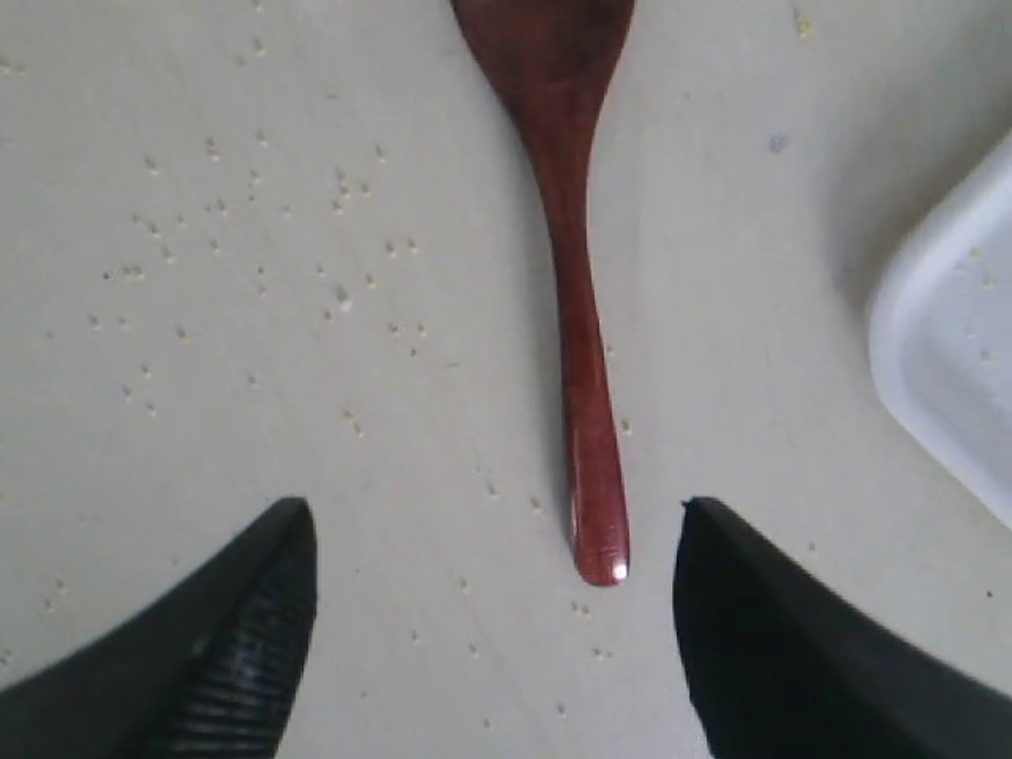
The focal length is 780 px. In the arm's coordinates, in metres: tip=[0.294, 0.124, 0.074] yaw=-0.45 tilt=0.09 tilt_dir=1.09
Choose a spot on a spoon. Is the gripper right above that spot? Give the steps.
Spoon: pixel (546, 54)
Going straight down, the gripper lands at: (495, 385)
Error right in the picture ≈ 0.010 m
Error up in the picture ≈ 0.079 m
Picture right, in the arm's axes = (cos(yaw), sin(yaw)) = (cos(-0.45), sin(-0.45)) = (0.900, -0.435)
Picture up, in the arm's axes = (-sin(yaw), cos(yaw)) = (0.435, 0.900)
Move = error right * picture right + error up * picture up = 0.010 * (0.900, -0.435) + 0.079 * (0.435, 0.900) = (0.043, 0.067) m
New position = tip + move = (0.294, 0.124) + (0.043, 0.067) = (0.337, 0.191) m
Distance to move = sqrt(0.043^2 + 0.067^2) = 0.080 m
Lined up (within 0.02 m)? 0.080 >= 0.02, so no
